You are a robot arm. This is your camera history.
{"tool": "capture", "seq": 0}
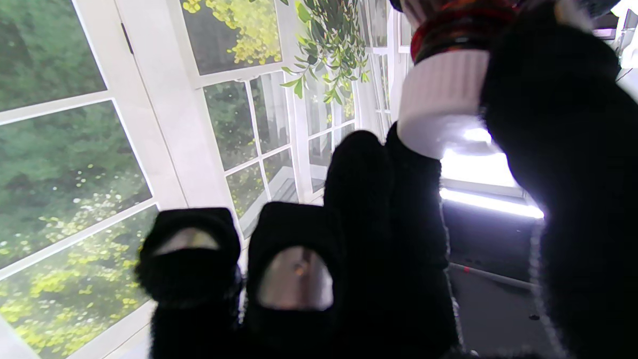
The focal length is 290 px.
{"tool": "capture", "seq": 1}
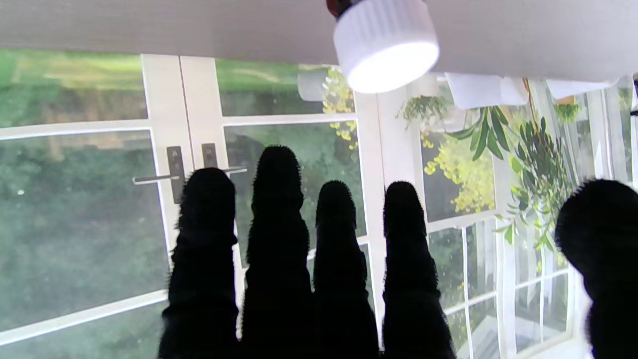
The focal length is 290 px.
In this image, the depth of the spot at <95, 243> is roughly thirteen inches.
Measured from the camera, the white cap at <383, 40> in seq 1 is three inches away.
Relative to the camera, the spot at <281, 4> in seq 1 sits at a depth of eleven inches.
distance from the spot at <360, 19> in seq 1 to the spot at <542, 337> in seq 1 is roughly thirty-nine inches
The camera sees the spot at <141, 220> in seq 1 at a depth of fourteen inches.
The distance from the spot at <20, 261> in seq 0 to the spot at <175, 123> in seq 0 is ten inches.
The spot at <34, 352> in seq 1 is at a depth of thirteen inches.
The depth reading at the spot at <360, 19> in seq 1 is three inches.
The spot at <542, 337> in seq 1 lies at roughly twenty-nine inches from the camera.
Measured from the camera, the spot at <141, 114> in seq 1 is fourteen inches away.
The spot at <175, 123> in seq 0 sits nineteen inches from the camera.
